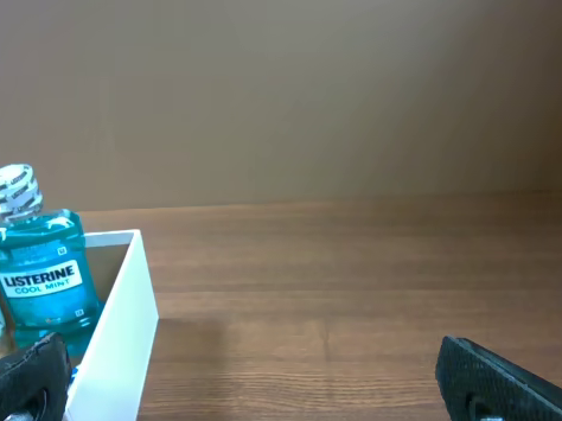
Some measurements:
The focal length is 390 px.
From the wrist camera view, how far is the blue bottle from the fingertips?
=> 0.259 m
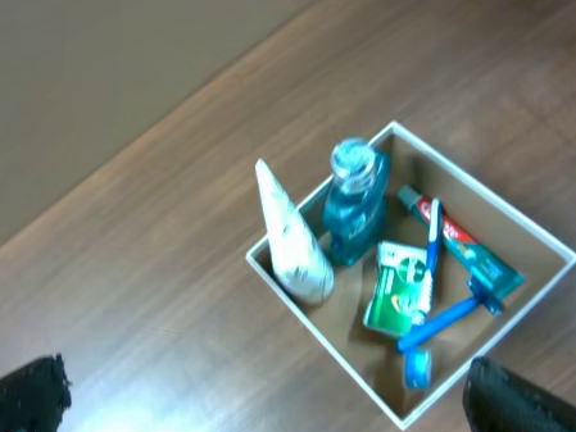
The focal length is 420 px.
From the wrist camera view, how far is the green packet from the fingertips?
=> 0.347 m
